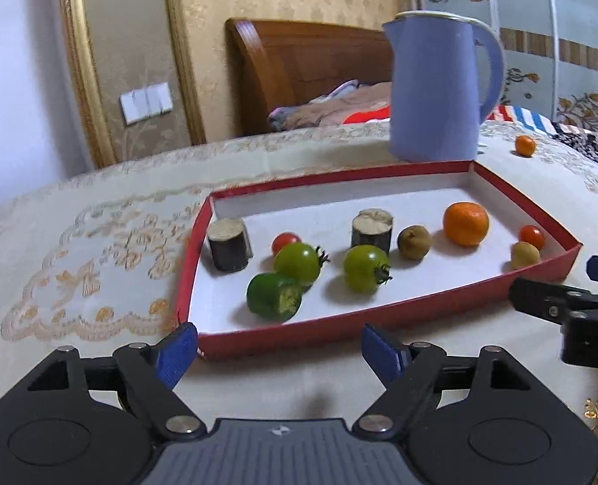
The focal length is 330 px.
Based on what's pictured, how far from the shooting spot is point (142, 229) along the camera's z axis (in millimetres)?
353

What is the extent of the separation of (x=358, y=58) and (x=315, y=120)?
0.948m

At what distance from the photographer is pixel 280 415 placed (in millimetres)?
161

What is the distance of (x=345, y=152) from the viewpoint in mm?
512

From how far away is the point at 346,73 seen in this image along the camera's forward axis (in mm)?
1605

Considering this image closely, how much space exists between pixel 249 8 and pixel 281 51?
243 millimetres

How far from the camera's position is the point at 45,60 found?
0.621 meters

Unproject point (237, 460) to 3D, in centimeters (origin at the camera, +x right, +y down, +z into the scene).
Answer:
(-1.1, 3.9, 4.9)

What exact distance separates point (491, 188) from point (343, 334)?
268mm

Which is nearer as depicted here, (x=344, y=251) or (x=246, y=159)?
(x=344, y=251)

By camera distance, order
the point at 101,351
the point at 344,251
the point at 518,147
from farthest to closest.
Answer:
the point at 518,147
the point at 344,251
the point at 101,351

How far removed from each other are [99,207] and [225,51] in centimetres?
96.0

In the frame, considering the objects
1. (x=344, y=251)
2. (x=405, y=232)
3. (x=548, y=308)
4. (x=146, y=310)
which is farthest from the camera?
(x=344, y=251)

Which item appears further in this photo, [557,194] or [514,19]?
[514,19]

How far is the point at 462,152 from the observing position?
1.434ft

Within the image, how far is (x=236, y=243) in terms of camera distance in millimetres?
258

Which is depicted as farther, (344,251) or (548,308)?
(344,251)

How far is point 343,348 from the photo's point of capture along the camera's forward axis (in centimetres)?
19.6

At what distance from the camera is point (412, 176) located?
13.99 inches

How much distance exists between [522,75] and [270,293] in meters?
3.687

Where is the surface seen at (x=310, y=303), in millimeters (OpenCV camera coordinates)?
(8, 44, 234)

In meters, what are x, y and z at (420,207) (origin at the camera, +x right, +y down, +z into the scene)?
(0.130, -0.038, 0.333)

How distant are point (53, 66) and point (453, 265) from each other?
1.066 meters
